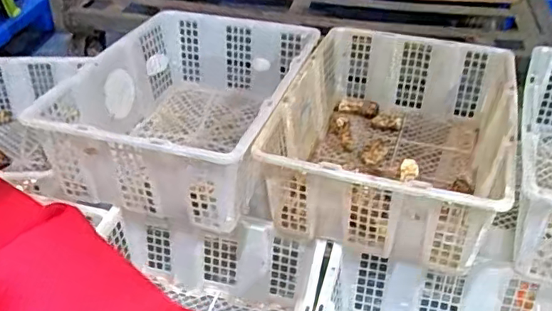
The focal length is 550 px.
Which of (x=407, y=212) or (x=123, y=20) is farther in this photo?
(x=123, y=20)

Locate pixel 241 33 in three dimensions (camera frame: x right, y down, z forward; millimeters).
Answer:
(-72, -252, 1127)

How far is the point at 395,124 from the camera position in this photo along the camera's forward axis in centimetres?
104.6

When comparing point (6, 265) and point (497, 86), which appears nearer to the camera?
point (6, 265)

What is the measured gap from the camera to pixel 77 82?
1.01 metres

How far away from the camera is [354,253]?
0.82 metres

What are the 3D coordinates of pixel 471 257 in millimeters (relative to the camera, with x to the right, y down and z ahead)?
(263, 137, 735)

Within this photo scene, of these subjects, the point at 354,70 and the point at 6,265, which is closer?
the point at 6,265

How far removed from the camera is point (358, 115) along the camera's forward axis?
1.08 meters

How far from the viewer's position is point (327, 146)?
1.02m

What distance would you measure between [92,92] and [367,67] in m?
0.54

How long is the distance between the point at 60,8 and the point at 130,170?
98.5cm

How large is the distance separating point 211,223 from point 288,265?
14.8 cm

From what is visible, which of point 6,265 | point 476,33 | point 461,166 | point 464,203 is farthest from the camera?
point 476,33

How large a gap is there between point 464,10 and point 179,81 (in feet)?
2.20

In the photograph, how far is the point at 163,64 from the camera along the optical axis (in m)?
1.21

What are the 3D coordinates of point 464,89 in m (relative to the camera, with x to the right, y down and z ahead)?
(0.354, -0.124, 1.022)

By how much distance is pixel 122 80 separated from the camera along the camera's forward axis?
1078mm

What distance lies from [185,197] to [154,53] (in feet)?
1.43

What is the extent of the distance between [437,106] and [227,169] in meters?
0.50

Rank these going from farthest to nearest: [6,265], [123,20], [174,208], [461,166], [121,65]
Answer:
[123,20]
[121,65]
[461,166]
[174,208]
[6,265]

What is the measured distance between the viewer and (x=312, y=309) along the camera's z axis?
2.418 ft

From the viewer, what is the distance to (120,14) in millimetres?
1503
